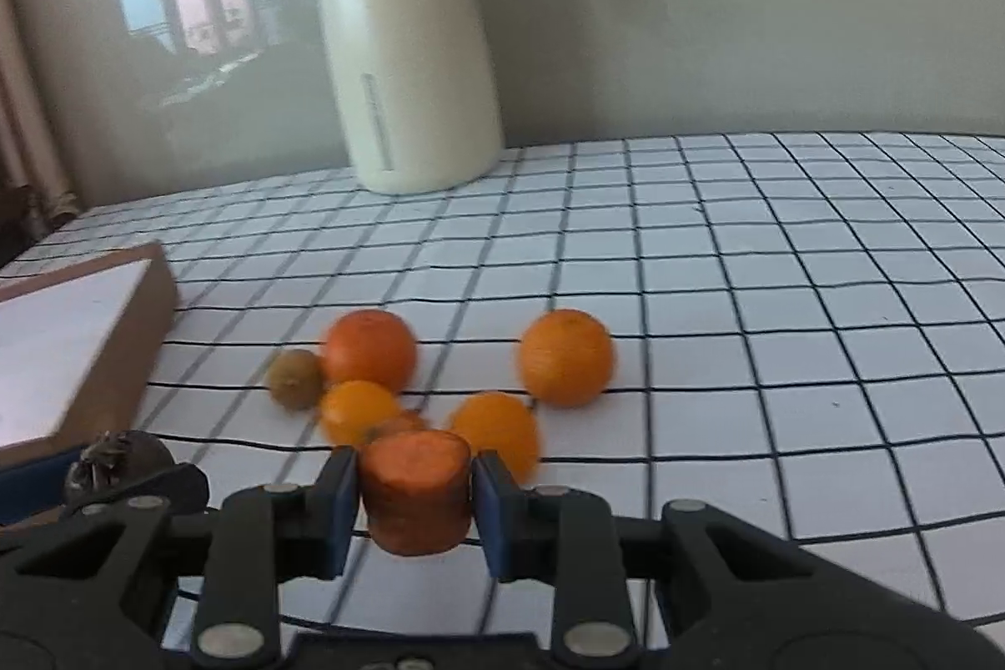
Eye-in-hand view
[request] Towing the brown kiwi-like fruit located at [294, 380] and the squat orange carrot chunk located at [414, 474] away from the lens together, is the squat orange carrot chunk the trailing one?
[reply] yes
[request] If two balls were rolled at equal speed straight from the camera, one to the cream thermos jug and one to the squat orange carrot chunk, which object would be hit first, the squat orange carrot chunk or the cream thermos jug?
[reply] the squat orange carrot chunk
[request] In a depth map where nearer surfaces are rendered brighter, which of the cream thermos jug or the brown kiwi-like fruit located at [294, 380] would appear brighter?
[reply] the brown kiwi-like fruit
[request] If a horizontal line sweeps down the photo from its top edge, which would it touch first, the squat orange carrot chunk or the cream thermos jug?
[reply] the cream thermos jug
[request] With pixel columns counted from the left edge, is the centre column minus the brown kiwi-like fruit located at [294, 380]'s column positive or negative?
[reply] positive
